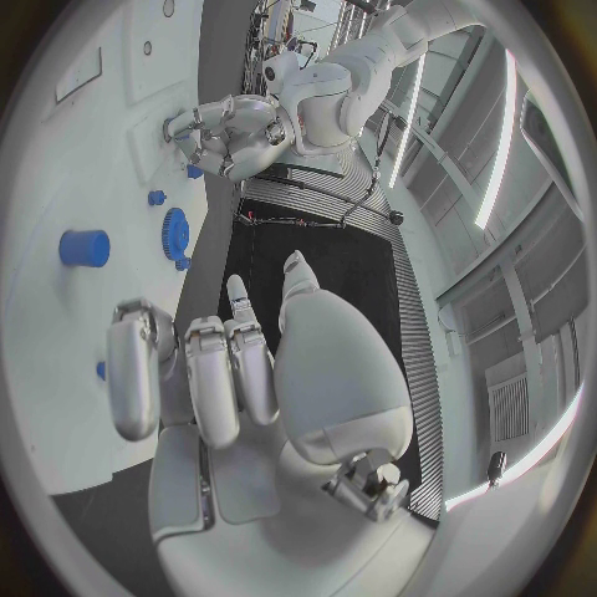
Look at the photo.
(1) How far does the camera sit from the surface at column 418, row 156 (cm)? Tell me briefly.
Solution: 231 cm from the camera.
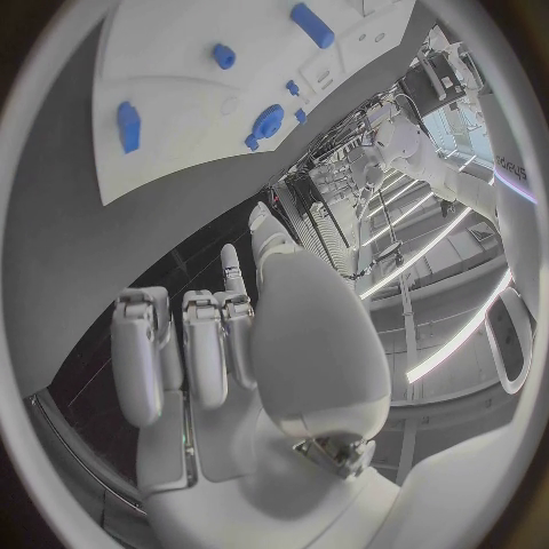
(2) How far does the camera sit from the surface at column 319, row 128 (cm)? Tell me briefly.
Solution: 45 cm from the camera.
